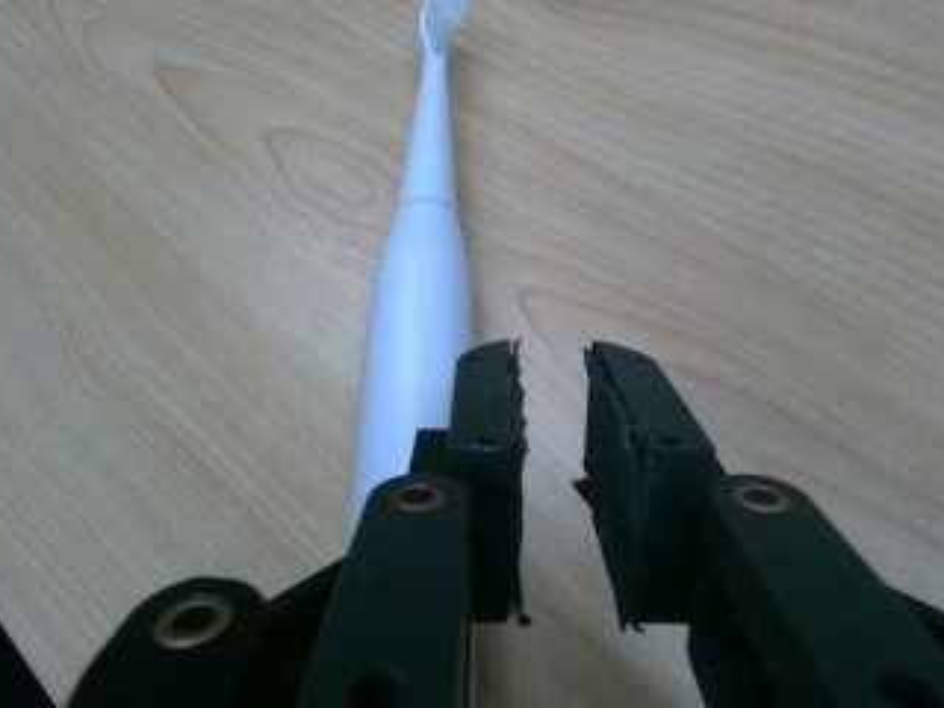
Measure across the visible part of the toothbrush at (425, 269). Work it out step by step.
Real span ≈ 2.1 cm
Edge pixels: (379, 265), (467, 274)
Span in the image = √((467 - 379)² + (274 - 265)²) = 88 px
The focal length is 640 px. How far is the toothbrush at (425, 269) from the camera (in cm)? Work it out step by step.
Distance = focal length · real span / span in the image = 640 · 2.1 / 88 = 15.3 cm
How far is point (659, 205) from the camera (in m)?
0.17
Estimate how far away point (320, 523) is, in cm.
14.2
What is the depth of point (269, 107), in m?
0.20
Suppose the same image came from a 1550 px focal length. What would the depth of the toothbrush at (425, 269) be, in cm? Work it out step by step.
Distance = focal length · real span / span in the image = 1550 · 2.1 / 88 = 37.0 cm
